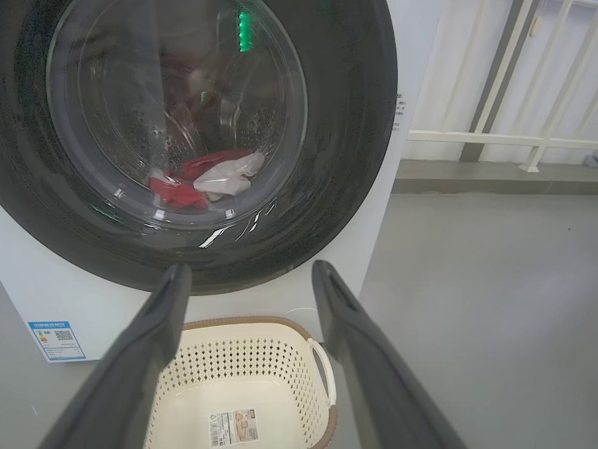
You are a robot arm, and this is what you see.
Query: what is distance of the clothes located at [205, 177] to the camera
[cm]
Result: 46.9 centimeters
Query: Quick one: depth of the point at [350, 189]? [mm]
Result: 383 millimeters
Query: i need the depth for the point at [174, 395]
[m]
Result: 0.512 meters
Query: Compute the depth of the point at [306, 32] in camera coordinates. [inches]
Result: 11.5 inches
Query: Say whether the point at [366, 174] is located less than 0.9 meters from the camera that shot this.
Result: yep
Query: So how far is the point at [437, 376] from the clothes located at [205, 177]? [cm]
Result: 57.7 centimeters
